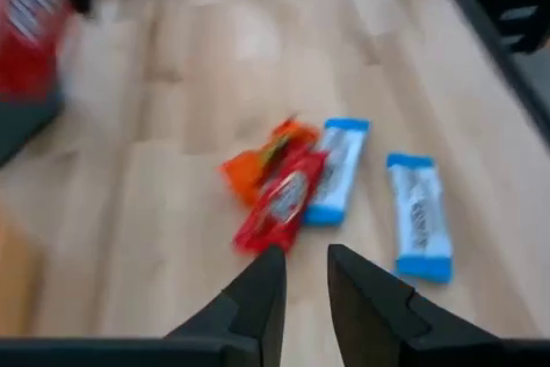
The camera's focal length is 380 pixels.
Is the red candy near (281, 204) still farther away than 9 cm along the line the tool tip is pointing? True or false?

True

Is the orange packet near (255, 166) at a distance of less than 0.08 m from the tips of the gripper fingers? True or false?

False

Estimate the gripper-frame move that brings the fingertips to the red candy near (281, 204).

Left by 0.5 cm; down by 3.5 cm; forward by 13.1 cm

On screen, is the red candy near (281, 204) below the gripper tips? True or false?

False

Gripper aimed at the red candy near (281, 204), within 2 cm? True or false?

False

